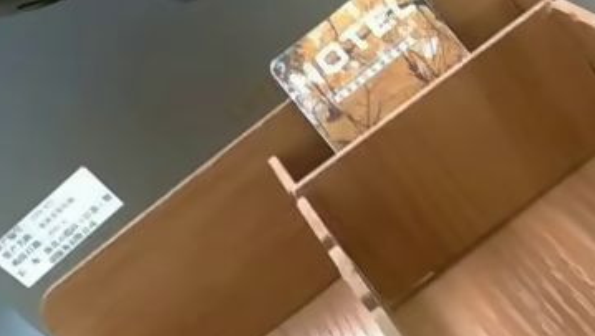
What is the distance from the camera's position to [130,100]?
1.107 feet

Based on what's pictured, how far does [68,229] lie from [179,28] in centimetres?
11.1

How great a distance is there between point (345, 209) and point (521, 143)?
5.8 cm

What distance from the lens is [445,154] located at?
0.22m

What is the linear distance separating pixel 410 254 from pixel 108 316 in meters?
0.10

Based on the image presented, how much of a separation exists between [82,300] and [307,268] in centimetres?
7.6

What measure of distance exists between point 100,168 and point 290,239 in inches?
5.49

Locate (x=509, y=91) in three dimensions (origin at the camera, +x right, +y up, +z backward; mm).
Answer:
(63, 23, -215)

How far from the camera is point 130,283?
0.778 ft

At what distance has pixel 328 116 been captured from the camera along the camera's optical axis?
229mm

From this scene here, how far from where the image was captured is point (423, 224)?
0.22 meters

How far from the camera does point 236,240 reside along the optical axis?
0.24 m

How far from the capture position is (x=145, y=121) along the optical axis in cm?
34.3

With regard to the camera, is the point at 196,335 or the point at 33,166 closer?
the point at 196,335

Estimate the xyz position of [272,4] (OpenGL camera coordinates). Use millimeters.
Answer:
(-12, 78, -345)

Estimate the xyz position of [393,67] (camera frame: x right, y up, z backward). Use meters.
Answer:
(0.031, 0.032, -0.229)

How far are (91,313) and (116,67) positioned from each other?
134 mm

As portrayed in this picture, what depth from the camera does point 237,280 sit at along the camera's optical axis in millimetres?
242

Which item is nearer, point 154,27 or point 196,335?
point 196,335

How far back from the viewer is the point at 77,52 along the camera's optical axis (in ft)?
1.06

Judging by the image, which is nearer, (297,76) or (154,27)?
(297,76)
